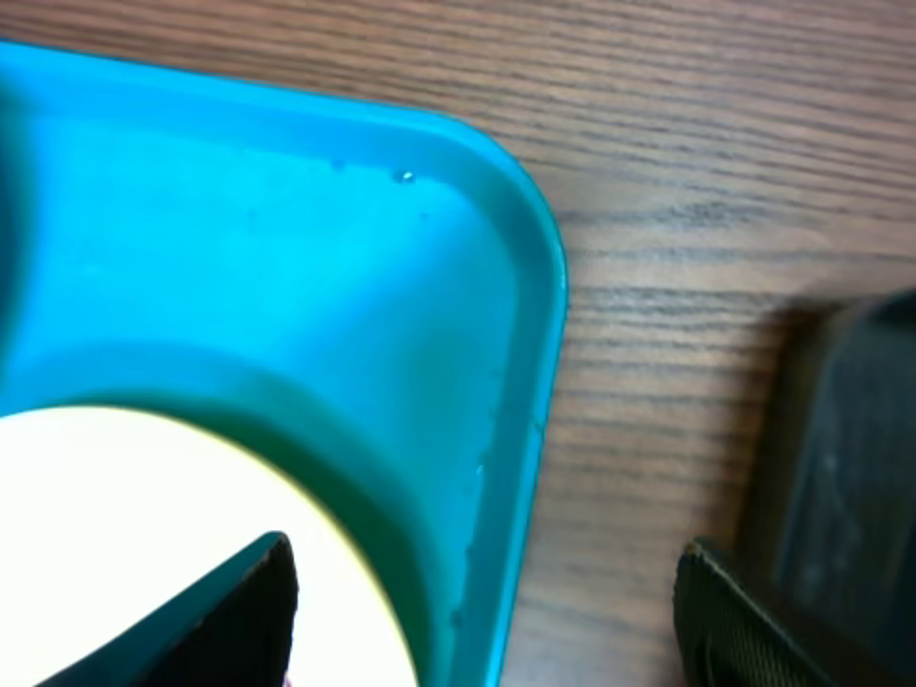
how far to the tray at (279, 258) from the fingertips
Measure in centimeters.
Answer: about 12.3 cm
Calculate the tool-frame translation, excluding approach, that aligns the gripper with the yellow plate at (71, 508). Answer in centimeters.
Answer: 12.6 cm to the left / 5.4 cm down
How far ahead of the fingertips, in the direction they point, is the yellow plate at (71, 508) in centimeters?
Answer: about 7.7 cm
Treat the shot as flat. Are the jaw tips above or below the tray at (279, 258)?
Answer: below
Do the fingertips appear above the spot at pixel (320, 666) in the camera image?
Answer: yes
